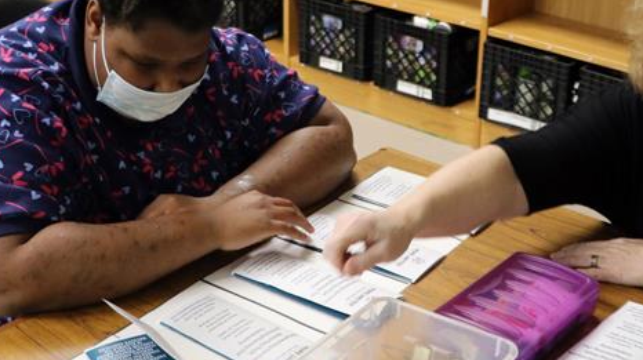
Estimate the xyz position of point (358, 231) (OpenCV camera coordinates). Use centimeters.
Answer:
(5, 7, 139)

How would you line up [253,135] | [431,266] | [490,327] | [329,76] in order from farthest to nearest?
[329,76]
[253,135]
[431,266]
[490,327]

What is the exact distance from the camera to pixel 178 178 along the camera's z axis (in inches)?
66.0

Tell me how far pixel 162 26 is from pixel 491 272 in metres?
0.60

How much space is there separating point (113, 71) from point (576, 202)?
0.77m

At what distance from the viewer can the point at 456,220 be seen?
152 centimetres

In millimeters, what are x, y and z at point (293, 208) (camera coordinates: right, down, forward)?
(-45, 46, 1558)

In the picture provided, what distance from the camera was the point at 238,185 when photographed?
5.43ft

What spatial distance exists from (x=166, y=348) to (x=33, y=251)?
240mm

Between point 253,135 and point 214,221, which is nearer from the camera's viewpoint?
point 214,221

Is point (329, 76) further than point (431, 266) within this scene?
Yes

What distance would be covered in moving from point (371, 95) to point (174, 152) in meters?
2.41

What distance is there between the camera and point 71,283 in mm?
1353

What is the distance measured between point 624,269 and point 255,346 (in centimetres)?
56

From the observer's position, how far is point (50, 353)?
128cm

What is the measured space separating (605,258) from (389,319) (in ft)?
1.36

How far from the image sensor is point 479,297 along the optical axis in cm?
134

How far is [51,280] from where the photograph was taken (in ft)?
4.40

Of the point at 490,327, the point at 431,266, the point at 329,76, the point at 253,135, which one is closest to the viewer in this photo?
the point at 490,327

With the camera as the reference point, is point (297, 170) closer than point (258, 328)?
No

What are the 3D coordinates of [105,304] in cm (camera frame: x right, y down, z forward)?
(-30, 18, 139)

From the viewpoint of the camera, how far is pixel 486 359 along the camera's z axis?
1.19m

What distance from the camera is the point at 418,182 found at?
176 cm
